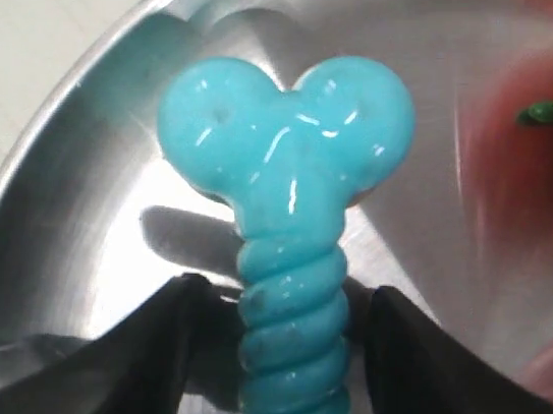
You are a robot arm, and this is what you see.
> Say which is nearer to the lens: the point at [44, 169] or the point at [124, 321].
The point at [124, 321], by the look of it.
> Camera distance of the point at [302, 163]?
10.4cm from the camera.
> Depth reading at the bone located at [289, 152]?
Maybe 10.4cm.
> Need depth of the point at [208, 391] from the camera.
The camera is 12.5cm from the point at [208, 391].
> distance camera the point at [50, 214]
I'd say 11.7cm.
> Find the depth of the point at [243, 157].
Roughly 10.4cm.
